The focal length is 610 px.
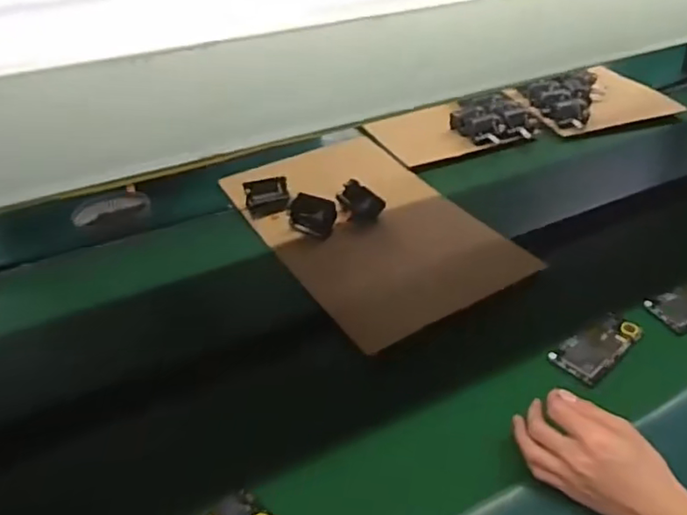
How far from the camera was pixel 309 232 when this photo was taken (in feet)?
3.068

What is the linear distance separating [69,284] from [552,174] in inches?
31.12

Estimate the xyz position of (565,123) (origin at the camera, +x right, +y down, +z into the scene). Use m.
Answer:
(0.438, -0.263, 1.148)

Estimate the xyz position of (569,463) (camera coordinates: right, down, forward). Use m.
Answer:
(0.203, 0.185, 0.531)

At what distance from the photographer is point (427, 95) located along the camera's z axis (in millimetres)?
311

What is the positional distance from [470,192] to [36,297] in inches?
26.65

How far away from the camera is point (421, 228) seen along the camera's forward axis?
956mm

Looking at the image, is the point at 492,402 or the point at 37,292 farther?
the point at 37,292

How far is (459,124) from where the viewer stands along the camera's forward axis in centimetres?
115.8

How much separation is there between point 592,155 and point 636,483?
29.35 inches

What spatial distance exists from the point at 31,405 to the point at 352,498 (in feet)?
1.751

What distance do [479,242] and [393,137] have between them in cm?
34.9

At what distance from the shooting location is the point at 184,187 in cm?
105.6

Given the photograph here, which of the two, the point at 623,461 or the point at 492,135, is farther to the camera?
the point at 492,135

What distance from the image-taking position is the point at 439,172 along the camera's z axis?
108.8cm

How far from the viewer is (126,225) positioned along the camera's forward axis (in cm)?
103.8

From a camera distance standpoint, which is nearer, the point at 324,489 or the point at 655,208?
the point at 324,489

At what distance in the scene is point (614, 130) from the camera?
1.141m

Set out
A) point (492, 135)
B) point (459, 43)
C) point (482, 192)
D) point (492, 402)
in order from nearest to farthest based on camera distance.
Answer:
point (459, 43) < point (492, 402) < point (482, 192) < point (492, 135)

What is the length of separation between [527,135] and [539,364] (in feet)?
1.918

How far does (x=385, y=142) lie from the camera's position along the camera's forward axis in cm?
115.0

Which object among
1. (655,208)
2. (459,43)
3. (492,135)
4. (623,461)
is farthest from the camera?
(492,135)

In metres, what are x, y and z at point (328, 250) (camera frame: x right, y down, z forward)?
(-0.019, -0.012, 0.929)
